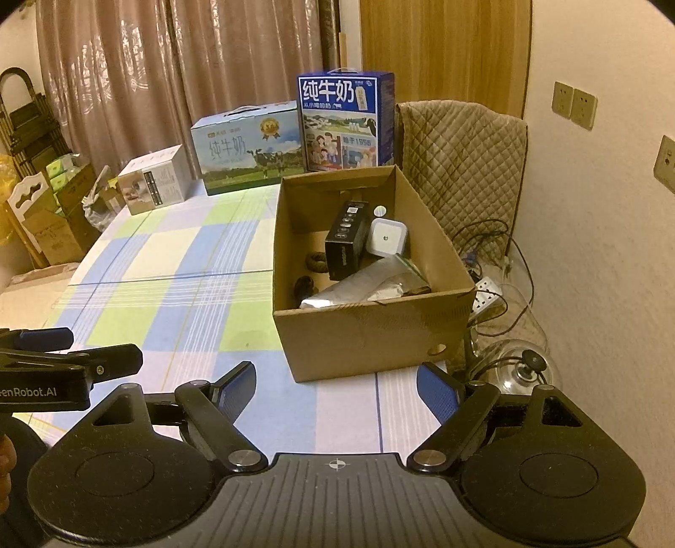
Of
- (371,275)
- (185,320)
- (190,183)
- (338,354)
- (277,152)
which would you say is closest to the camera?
(338,354)

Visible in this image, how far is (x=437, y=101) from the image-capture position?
71.2 centimetres

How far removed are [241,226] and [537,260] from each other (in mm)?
839

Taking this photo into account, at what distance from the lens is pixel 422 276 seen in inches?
18.34

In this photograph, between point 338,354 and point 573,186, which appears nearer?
point 338,354

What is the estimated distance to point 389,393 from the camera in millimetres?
374

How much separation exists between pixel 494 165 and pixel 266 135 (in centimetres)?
64.9

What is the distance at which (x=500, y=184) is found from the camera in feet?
2.735

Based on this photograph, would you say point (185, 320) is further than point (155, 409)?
Yes

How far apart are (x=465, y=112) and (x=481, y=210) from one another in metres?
0.316

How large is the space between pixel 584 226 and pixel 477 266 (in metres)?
0.421

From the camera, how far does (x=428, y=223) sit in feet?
1.404

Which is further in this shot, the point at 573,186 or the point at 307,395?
the point at 573,186

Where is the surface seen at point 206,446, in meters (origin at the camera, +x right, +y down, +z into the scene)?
(-0.030, 0.036, 0.062)

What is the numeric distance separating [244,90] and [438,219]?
48.48 inches

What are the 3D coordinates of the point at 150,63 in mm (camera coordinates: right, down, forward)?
(-974, -1207, 1127)

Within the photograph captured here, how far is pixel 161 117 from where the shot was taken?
136.5 centimetres

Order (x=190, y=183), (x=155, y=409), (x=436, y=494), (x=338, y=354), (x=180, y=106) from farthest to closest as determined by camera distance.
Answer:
(x=180, y=106) → (x=190, y=183) → (x=338, y=354) → (x=155, y=409) → (x=436, y=494)

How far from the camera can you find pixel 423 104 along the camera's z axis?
0.710 meters

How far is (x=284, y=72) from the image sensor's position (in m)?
1.281

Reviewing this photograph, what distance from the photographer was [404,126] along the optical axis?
726 mm

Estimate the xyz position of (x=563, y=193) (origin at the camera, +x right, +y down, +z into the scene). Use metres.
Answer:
(0.604, -0.262, 0.647)

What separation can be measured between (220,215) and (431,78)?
0.665 meters
